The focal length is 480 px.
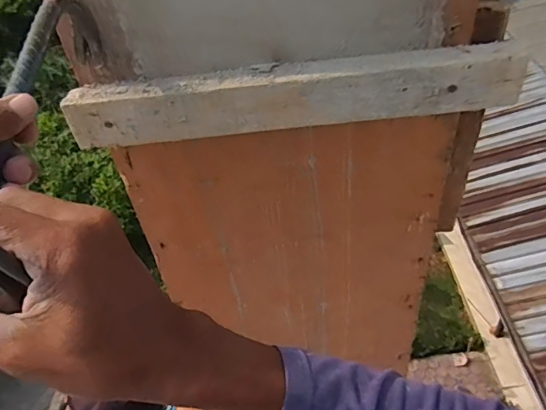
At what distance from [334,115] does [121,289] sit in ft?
1.014

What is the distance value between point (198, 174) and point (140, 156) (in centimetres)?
6.8

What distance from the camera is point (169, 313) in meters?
0.260

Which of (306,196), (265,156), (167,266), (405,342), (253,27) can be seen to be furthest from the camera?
(405,342)

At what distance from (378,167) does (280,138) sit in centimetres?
13.5

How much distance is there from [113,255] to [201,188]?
333 millimetres

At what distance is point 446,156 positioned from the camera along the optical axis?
57.2 centimetres

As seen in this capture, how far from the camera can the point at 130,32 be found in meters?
0.453

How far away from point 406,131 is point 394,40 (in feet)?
0.369

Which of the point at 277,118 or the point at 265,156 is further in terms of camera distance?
the point at 265,156

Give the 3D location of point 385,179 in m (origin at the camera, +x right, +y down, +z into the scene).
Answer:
(0.140, -0.032, 0.595)

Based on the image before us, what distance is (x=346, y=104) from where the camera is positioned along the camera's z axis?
0.474 meters

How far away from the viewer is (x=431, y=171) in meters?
0.589

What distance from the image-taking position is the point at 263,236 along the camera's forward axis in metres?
0.643

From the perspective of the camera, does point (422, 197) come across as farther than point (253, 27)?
Yes

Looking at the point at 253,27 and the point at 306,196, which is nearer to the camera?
the point at 253,27

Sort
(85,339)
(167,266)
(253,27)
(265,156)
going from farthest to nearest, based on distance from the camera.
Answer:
(167,266), (265,156), (253,27), (85,339)

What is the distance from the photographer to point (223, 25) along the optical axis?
0.450 meters

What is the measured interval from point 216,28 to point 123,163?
199 millimetres

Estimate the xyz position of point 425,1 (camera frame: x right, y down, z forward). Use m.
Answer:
(0.141, -0.188, 0.440)

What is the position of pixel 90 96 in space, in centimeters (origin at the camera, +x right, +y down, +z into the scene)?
(-18.0, -10.6, 46.9)

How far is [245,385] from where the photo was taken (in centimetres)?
26.4

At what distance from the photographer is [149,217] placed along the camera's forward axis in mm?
612
